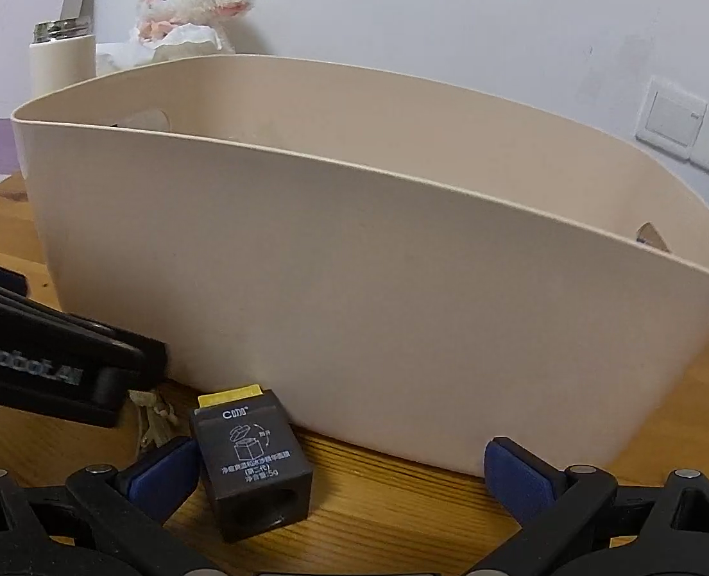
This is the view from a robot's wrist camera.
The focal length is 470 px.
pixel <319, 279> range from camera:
13.7 cm
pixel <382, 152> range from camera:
31.5 cm
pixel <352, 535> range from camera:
15.7 cm
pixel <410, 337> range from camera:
14.0 cm
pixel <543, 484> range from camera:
9.8 cm
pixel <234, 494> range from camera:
13.3 cm
